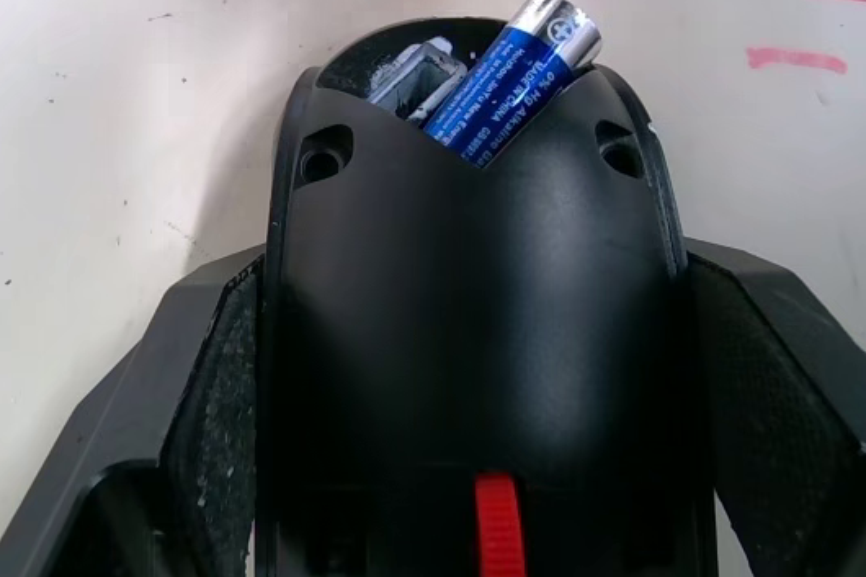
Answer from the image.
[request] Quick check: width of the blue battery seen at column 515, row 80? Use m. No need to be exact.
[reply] Probably around 0.01 metres.
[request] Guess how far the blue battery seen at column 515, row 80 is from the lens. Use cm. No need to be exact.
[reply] It's 9 centimetres away.
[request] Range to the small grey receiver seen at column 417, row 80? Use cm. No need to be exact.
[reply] It's roughly 10 centimetres from the lens.
